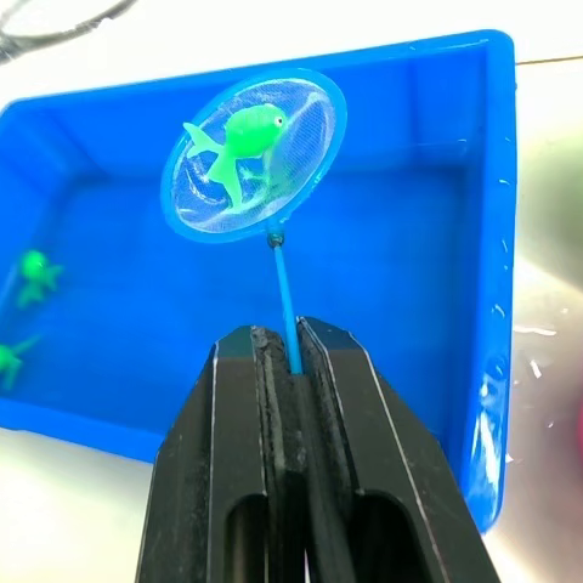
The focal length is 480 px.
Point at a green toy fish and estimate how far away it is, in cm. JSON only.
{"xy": [39, 272], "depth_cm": 31.4}
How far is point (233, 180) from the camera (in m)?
0.179
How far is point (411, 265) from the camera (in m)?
0.232
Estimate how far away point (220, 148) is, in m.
0.186
